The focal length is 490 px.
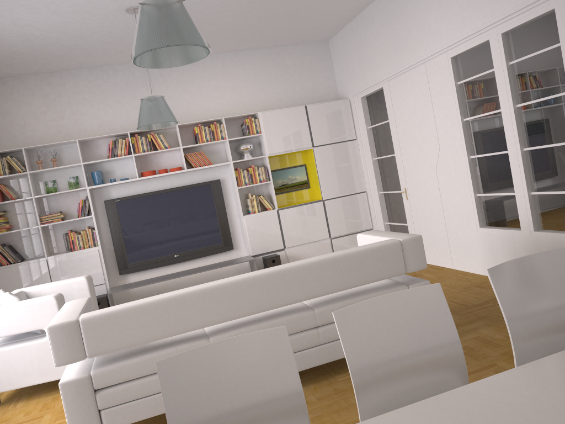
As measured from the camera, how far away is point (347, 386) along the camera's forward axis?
10.8 feet

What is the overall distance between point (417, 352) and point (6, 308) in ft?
11.9

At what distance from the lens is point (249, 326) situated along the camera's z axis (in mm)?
3306

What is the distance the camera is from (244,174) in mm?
7233

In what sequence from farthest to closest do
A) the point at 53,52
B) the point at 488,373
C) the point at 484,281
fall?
the point at 53,52 > the point at 484,281 > the point at 488,373

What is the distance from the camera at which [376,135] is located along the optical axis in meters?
7.50

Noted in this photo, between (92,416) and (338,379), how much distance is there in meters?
1.62

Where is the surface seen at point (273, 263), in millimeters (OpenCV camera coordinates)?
(-121, 868, 6929)

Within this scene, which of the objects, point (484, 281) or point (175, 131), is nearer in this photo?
point (484, 281)

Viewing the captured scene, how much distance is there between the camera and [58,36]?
551 centimetres

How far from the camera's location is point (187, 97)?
7.32m

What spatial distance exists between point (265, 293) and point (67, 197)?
179 inches

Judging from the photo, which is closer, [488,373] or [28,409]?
[488,373]

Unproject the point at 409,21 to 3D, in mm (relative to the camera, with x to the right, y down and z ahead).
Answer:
(1489, -2121, 5752)

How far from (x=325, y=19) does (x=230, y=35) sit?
4.37ft

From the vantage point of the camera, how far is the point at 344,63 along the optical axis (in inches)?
299

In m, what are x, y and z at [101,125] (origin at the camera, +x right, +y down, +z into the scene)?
(-2.59, -1.09, 6.98)

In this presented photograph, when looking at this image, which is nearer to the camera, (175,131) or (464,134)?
(464,134)

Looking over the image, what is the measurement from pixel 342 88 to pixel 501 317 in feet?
15.6

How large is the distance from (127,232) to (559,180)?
5347 mm

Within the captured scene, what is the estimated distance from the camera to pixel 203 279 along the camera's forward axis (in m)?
7.28

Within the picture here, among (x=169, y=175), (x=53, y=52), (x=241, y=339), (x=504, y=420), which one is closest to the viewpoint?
(x=504, y=420)

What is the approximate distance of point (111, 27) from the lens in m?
5.55
